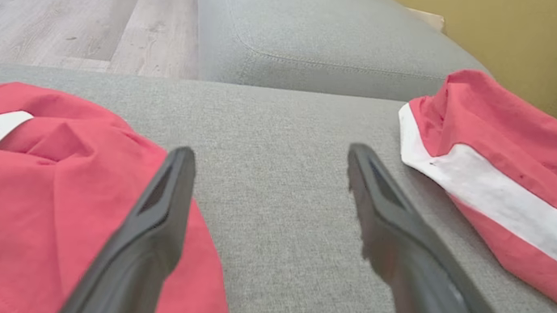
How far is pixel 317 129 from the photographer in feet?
1.23

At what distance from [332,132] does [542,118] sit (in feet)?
0.56

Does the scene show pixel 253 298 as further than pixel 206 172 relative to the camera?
No

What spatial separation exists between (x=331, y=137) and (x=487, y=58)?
68.7cm

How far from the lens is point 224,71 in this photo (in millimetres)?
677

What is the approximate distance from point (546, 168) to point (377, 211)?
281 mm

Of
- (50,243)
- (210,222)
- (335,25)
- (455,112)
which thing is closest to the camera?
(50,243)

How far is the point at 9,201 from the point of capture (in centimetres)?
17.4

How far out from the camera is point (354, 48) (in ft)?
2.29

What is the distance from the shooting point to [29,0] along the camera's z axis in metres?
1.45

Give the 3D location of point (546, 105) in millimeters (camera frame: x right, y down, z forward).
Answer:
(510, -97, 749)

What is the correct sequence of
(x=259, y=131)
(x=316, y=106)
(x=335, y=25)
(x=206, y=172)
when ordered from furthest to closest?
(x=335, y=25) → (x=316, y=106) → (x=259, y=131) → (x=206, y=172)

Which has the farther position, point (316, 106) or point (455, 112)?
point (316, 106)

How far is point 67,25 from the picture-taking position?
4.377 feet

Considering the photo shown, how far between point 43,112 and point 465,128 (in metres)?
0.29

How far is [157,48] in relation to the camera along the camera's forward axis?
4.370 ft

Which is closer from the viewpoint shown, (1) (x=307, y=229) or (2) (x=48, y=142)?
(2) (x=48, y=142)

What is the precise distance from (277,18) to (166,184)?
27.12 inches

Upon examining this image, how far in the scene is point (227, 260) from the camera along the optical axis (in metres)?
0.23

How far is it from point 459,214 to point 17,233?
0.936ft

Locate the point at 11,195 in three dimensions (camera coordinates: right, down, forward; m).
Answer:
(-0.120, 0.018, 0.174)

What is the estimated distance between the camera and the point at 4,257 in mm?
166

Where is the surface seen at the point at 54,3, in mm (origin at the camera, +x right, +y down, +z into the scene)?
(-885, -603, 1483)
